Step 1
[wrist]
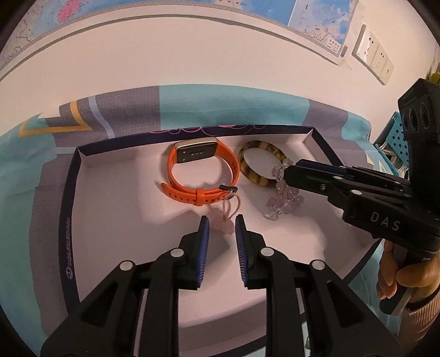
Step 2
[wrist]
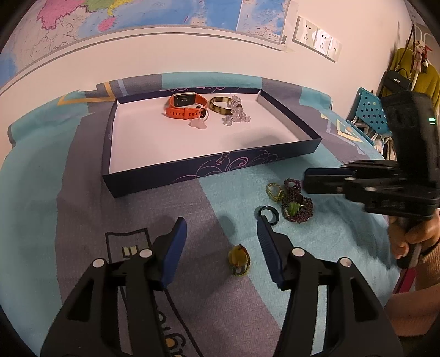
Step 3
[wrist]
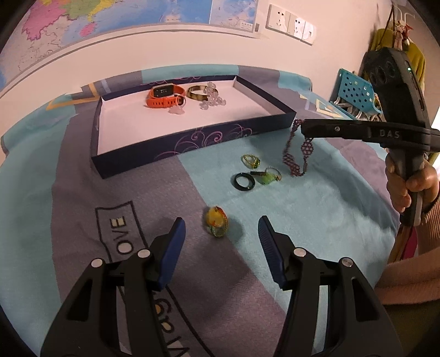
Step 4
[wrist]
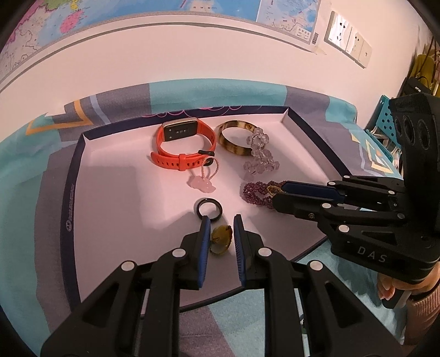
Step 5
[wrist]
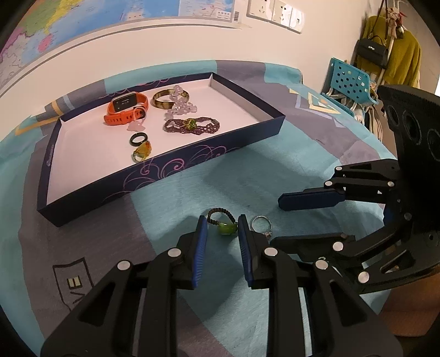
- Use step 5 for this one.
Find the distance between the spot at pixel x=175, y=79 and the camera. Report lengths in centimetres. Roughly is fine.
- 26 cm.
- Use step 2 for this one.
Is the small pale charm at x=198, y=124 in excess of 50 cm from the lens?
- No.
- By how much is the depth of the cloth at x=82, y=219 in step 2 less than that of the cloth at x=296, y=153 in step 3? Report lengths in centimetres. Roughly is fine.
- 11 cm.
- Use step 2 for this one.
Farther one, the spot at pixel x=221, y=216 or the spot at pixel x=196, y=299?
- The spot at pixel x=221, y=216.
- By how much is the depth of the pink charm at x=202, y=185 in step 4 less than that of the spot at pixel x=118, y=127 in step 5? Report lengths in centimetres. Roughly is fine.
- 4 cm.
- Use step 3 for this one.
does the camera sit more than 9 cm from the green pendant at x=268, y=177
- Yes.
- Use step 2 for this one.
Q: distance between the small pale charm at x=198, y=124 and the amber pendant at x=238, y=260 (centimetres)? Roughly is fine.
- 19 cm.
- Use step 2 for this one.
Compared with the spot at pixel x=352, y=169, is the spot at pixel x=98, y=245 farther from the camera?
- No.
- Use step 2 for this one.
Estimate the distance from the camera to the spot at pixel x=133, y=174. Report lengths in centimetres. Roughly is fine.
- 13 cm.
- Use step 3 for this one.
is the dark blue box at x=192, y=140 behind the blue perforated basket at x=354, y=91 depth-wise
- No.
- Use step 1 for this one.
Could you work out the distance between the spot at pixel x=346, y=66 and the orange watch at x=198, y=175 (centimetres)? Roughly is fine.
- 36 cm.
